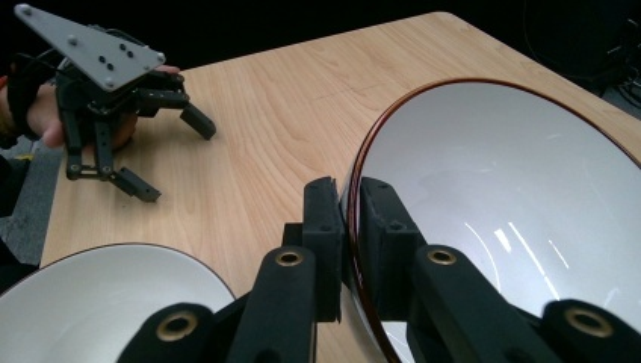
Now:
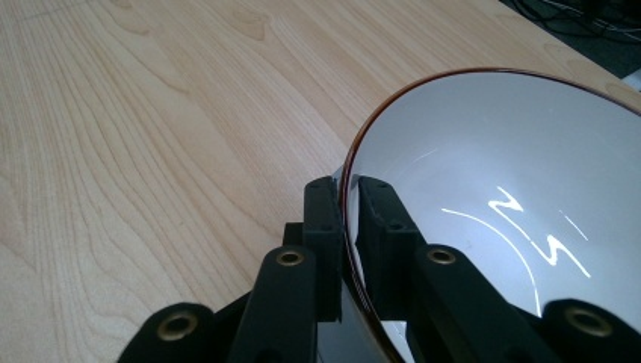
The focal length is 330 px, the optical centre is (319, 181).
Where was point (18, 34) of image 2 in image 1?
[312, 107]
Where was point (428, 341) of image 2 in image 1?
on the gripper
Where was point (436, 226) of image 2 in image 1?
[565, 225]
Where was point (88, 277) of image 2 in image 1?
hidden
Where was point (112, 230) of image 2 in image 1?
hidden
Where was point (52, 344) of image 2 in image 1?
hidden
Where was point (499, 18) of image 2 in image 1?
[606, 113]
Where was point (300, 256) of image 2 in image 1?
on the gripper
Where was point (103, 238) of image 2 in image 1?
hidden
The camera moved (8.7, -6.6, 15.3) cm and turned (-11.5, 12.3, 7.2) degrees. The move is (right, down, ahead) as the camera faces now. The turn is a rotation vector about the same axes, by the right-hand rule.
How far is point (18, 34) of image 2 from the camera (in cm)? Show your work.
Same point in image 1: (312, 107)
Lens distortion: small
Without the rotation = (312, 107) rotated by (11.5, -12.3, -7.2) degrees = (222, 36)
Parallax in x = 222 - 18 = 204 px
Pixels from centre = 222 - 319 = -97 px
Depth = (focal length · move right - pixels from centre · move ahead) / parallax = (330 · 8.7 - (-97) · 15.3) / 204 = (2871 - (-1484.1)) / 204 = 4355.1 / 204 = 21.3 cm
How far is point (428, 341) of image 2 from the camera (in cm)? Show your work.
Same point in image 1: it moves with the camera, so can't triangulate
Depth by eye ≈ 6.5 cm
